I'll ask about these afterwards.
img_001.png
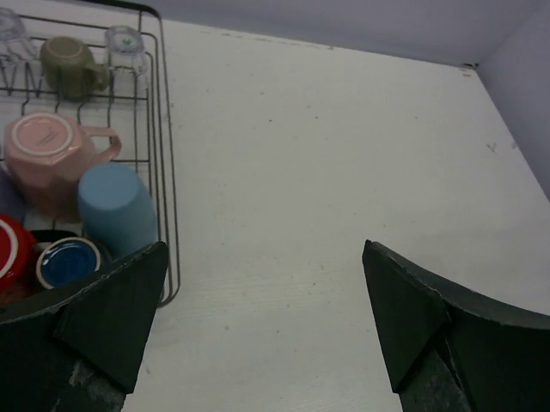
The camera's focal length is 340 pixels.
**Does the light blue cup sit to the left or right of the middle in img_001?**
left

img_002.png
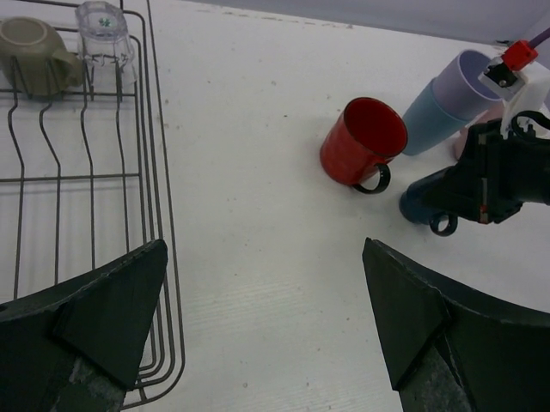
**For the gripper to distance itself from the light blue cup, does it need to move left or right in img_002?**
left

